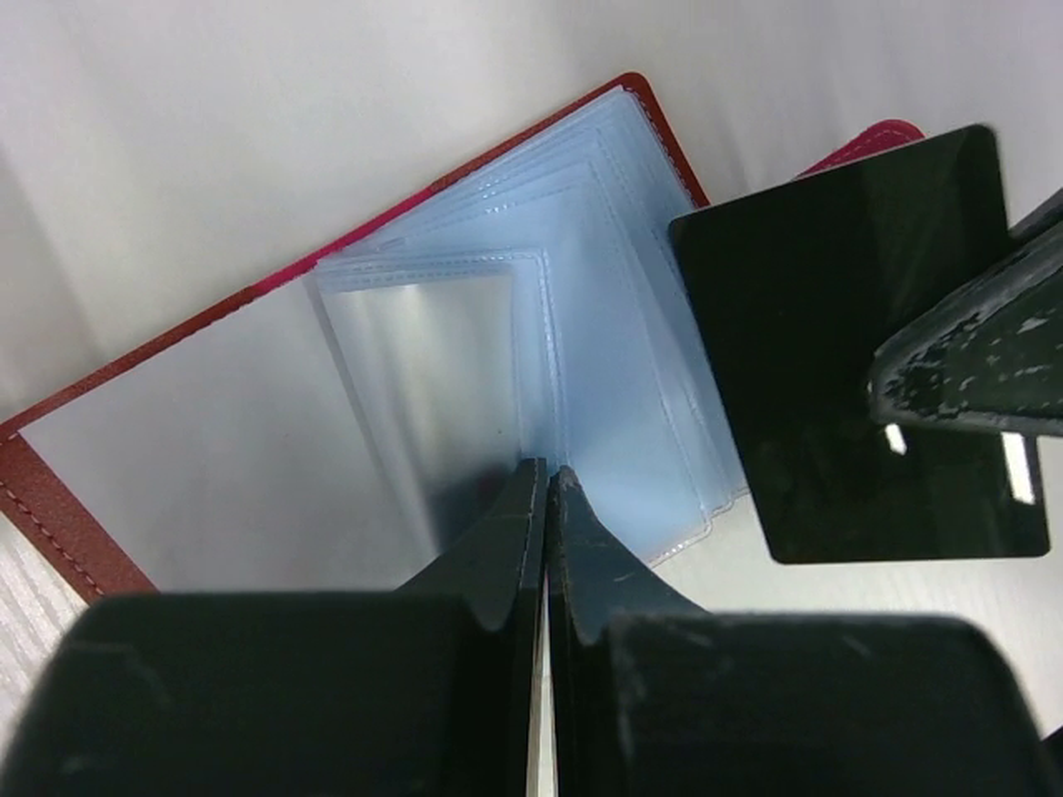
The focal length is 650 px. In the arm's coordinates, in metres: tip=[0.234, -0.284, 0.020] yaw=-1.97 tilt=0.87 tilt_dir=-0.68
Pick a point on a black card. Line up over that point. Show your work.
Black card: at (806, 269)
Going straight down, the gripper lands at: (534, 477)
Error right in the image ≈ 0.043 m
Error up in the image ≈ 0.045 m
Image right, in the arm's axes = (cos(yaw), sin(yaw)) = (cos(-1.97), sin(-1.97)) = (-0.389, -0.921)
Image up, in the arm's axes = (-sin(yaw), cos(yaw)) = (0.921, -0.389)
Move = error right × image right + error up × image up = 0.043 × (-0.389, -0.921) + 0.045 × (0.921, -0.389) = (0.025, -0.057) m
New position = tip + move = (0.234, -0.284) + (0.025, -0.057) = (0.259, -0.341) m
Distance to move = √(0.025² + (-0.057)²) = 0.062 m
Lined up already (within 0.02 m)? 0.062 ≥ 0.02, so no
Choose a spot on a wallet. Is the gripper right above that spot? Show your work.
Wallet: at (311, 435)
Going straight down, the gripper lands at: (534, 477)
Error right in the image ≈ -0.051 m
Error up in the image ≈ 0.012 m
Image right, in the arm's axes = (cos(yaw), sin(yaw)) = (cos(-1.97), sin(-1.97)) = (-0.389, -0.921)
Image up, in the arm's axes = (-sin(yaw), cos(yaw)) = (0.921, -0.389)
Move = error right × image right + error up × image up = -0.051 × (-0.389, -0.921) + 0.012 × (0.921, -0.389) = (0.031, 0.042) m
New position = tip + move = (0.234, -0.284) + (0.031, 0.042) = (0.265, -0.242) m
Distance to move = √(0.031² + 0.042²) = 0.052 m
Lined up (within 0.02 m)? 0.052 ≥ 0.02, so no
